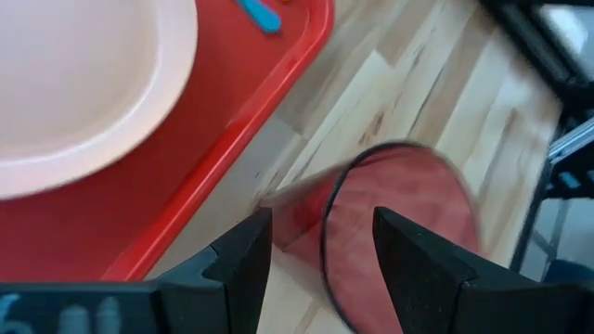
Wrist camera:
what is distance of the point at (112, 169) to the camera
22.6 centimetres from the camera.
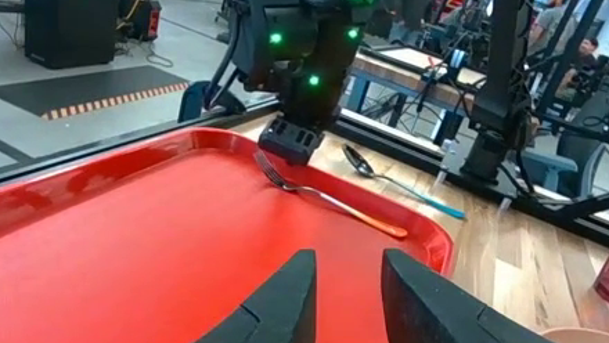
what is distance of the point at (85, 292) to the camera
31.5 centimetres from the camera.
